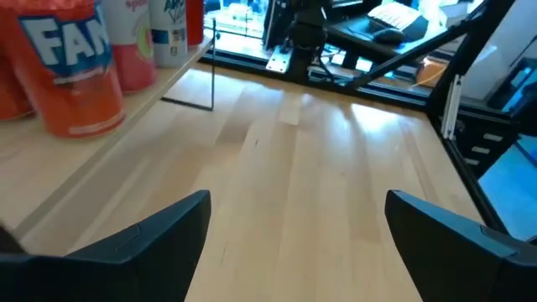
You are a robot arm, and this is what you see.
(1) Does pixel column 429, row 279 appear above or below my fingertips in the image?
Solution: below
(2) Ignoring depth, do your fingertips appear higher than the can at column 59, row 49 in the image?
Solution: no
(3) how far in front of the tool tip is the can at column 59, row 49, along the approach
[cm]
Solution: 9.7 cm
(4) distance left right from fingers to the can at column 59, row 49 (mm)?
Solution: 153 mm to the left
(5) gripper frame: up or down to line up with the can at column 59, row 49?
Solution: up
